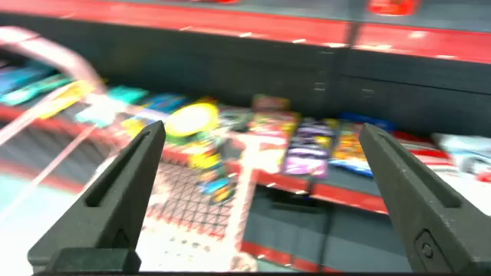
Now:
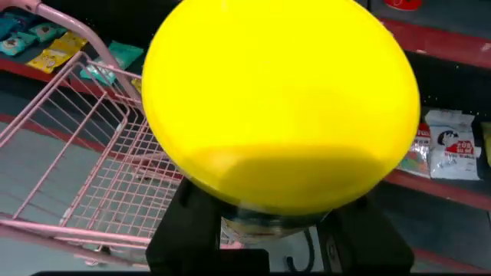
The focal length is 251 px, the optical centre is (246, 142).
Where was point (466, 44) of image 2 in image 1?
[472, 41]
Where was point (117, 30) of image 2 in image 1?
[122, 76]
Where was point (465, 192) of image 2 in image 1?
out of view
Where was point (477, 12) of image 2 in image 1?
[477, 13]
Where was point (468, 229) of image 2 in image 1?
out of view
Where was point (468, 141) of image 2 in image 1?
out of view
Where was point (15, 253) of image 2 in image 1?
out of view
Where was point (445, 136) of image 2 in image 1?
[473, 164]
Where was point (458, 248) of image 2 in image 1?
out of view
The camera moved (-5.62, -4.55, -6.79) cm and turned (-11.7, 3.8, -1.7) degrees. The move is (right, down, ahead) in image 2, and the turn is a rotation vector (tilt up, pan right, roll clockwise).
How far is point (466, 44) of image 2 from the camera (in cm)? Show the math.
Match in image 1: (472, 41)
Lens distortion: small
With the camera's turn undone = (472, 41) rotated by (11.7, -3.8, 1.7) degrees = (469, -9)
Disparity in y = -9 − 44 = -53 px
Pixels from centre = -9 − 142 = -151 px
Depth = (focal length × move down − pixels from centre × move ahead) ÷ disparity = (251 × (-4.55) − (-151) × (-6.79)) ÷ (-53) = (-1142.05 − 1025.29) ÷ (-53) = -2167.34 ÷ (-53) = 40.9 cm
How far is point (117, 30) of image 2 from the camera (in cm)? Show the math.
Match in image 1: (122, 76)
Lens distortion: small
With the camera's turn undone = (122, 76) rotated by (11.7, -3.8, 1.7) degrees = (92, 9)
Disparity in x = 92 − 117 = -25 px
Pixels from centre = 92 − 246 = -154 px
Depth = (focal length × move right − pixels from centre × move ahead) ÷ disparity = (251 × (-5.62) − (-154) × (-6.79)) ÷ (-25) = (-1410.62 − 1045.66) ÷ (-25) = -2456.28 ÷ (-25) = 98.3 cm
